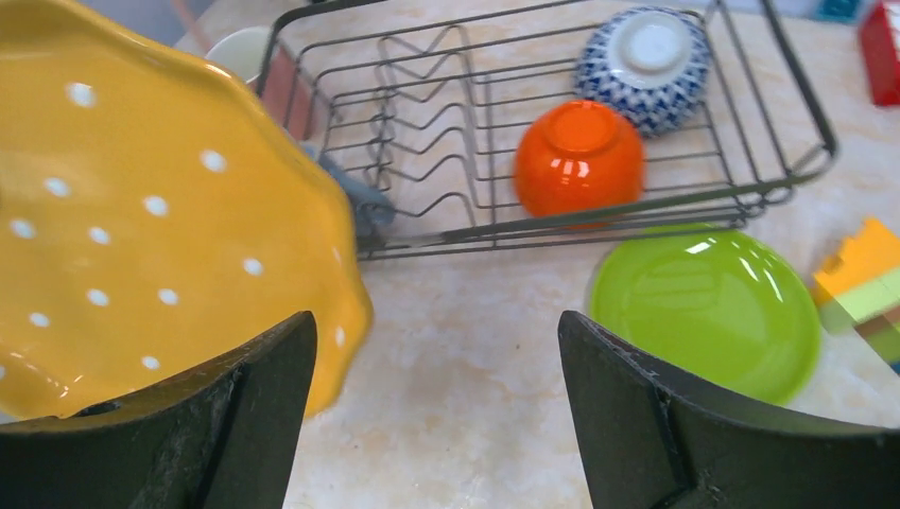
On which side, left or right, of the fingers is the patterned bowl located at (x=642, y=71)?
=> Confirmed: right.
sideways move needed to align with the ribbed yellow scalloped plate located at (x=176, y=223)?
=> Estimate: 10.0 cm left.
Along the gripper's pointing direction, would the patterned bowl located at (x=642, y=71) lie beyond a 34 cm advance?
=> No.
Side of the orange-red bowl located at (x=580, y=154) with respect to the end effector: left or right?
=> The answer is right.
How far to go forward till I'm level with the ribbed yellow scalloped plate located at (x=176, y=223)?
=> It's 4.2 cm.
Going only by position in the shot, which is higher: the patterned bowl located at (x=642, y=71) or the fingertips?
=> In the shot, the patterned bowl located at (x=642, y=71) appears higher than the fingertips.
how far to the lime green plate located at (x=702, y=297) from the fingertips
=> 27.6 cm from the fingertips.
